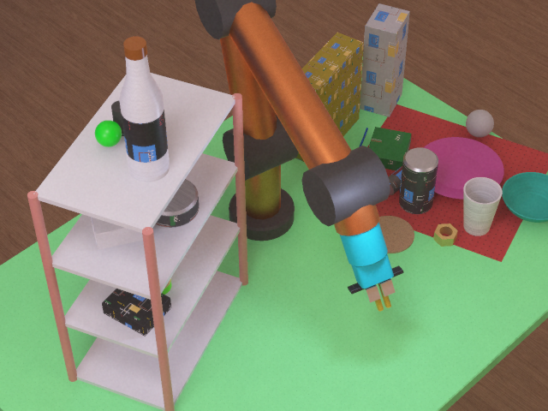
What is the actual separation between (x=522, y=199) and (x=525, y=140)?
1.49 metres

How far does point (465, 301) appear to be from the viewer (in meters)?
2.14

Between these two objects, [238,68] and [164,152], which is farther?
[238,68]

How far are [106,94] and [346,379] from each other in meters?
2.12

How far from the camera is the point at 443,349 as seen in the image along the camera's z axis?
2065 mm

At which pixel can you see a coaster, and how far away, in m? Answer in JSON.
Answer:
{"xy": [396, 234], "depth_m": 2.246}

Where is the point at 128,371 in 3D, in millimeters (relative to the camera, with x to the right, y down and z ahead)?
(-249, 283, 2027)

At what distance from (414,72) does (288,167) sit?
171.0 centimetres

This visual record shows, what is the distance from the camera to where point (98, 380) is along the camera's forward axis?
201.4 centimetres

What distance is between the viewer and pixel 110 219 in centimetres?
166.8

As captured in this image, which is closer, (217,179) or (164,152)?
(164,152)

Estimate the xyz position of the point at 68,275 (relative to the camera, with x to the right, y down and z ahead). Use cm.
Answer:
(-37.8, 12.9, 218.7)

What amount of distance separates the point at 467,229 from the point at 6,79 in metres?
2.19

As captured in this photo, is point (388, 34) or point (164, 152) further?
point (388, 34)

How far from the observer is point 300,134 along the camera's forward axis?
1.88m

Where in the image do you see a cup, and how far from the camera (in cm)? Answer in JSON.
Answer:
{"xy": [479, 205], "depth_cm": 217.2}

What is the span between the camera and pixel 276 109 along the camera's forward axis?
1908mm

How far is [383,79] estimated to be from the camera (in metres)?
2.41

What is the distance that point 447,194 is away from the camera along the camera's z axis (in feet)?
7.55
